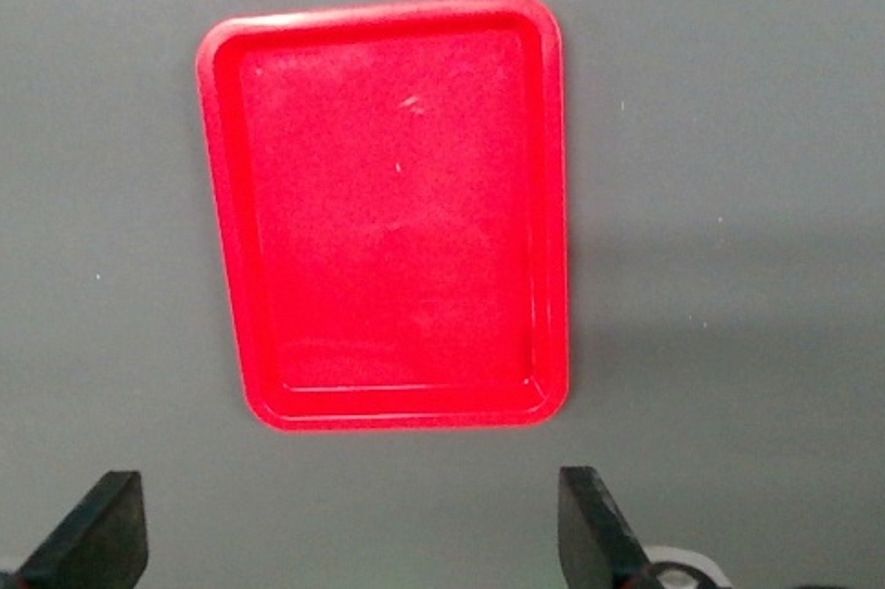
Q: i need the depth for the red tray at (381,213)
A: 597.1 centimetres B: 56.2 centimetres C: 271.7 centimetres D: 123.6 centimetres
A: B: 56.2 centimetres
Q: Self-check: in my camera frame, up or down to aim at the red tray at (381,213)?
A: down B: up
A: B: up
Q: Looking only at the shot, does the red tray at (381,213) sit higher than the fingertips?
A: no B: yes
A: B: yes
